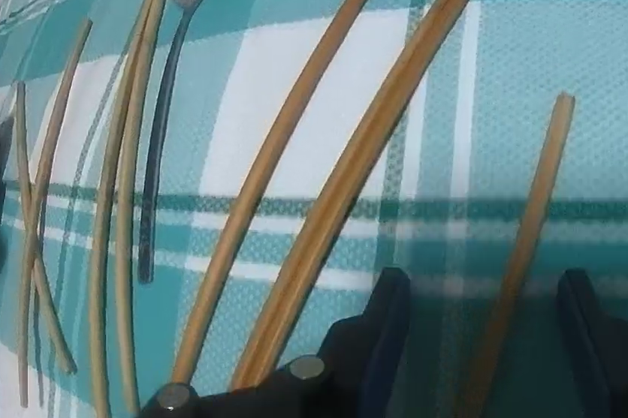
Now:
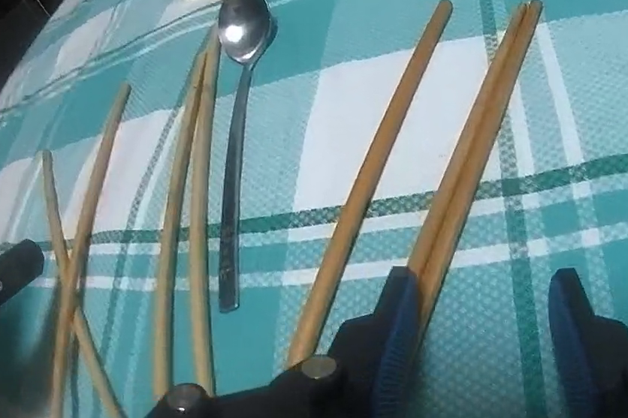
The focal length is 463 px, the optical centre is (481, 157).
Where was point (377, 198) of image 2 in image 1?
[267, 195]
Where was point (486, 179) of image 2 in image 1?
[366, 195]
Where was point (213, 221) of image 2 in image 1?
[138, 189]
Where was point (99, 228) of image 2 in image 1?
[54, 178]
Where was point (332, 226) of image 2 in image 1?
[225, 217]
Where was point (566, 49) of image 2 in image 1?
[491, 42]
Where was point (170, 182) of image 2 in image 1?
[109, 140]
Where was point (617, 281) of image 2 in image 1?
[468, 340]
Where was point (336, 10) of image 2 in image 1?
out of view
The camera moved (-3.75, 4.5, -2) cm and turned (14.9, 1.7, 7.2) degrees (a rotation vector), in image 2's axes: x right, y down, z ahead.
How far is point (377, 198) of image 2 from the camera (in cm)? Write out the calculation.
Match in image 1: (267, 195)
Lens distortion: too large to triangulate
Depth: about 15.4 cm
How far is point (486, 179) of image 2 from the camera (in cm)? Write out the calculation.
Match in image 1: (366, 195)
Lens distortion: small
With the camera's turn undone = (366, 195) rotated by (-14.9, -1.7, -7.2) degrees = (358, 339)
Shift in y = 339 - 179 = 160 px
Pixels from centre = 339 - 157 = 182 px
Depth = (focal length * move down - pixels from centre * move ahead) / shift = (463 * 4.5 - 182 * (-2)) / 160 = (2083.5 - (-364)) / 160 = 2447.5 / 160 = 15.3 cm
